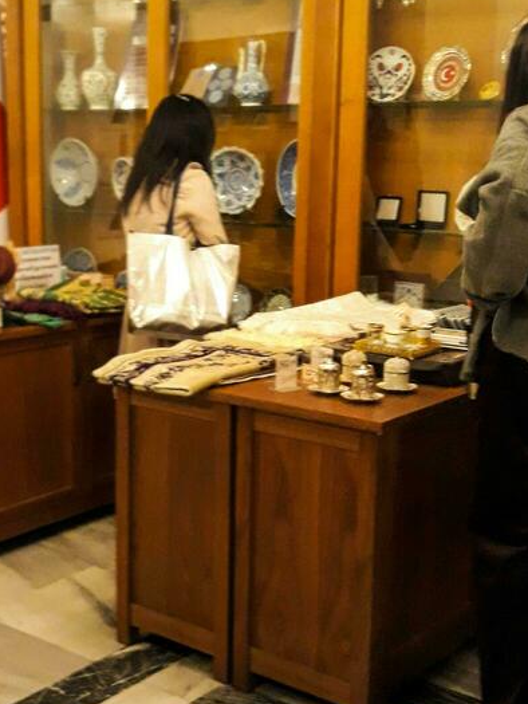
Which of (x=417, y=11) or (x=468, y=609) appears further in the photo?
(x=417, y=11)

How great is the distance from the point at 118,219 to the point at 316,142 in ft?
3.17

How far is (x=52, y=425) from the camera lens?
345cm

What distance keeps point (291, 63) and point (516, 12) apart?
0.76 m

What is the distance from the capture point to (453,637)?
8.85 feet

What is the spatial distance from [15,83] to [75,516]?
5.55 ft

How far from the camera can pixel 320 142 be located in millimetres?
3350

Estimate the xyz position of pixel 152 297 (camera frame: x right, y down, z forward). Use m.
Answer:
(-0.30, -0.15, 2.88)

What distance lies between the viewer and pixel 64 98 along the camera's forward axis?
163 inches

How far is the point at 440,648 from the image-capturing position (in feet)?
8.67

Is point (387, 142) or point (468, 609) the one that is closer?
point (468, 609)

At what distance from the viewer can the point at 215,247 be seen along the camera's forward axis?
2871 millimetres

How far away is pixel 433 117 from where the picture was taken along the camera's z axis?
133 inches

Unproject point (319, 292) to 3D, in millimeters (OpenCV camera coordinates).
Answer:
(173, -185, 3424)

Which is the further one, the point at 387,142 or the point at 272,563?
the point at 387,142

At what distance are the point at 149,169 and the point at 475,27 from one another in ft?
3.51

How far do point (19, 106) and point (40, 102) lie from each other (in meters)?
0.09

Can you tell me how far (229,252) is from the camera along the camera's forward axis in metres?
2.87

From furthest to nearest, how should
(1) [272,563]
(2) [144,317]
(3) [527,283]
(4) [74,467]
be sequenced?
(4) [74,467]
(2) [144,317]
(1) [272,563]
(3) [527,283]

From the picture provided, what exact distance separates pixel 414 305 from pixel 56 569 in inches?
54.0

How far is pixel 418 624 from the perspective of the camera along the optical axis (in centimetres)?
252

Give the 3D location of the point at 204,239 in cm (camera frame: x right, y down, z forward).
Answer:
(-17, -32, 309)

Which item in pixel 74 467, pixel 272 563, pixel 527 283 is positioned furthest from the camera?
pixel 74 467
